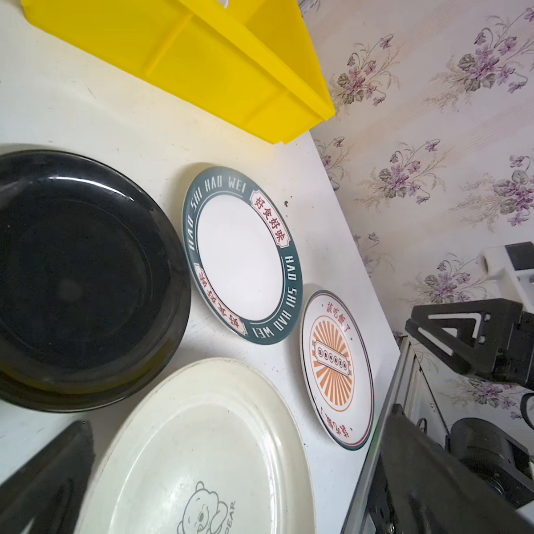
Centering the tool tip on the black plate near (52, 279) calls for a sideways translation of 11 cm left.
Distance from the fingertips to the lettered plate near (239, 243): 24 cm.
From where the picture was taken, the cream plate near (203, 468) is about 22 cm away.
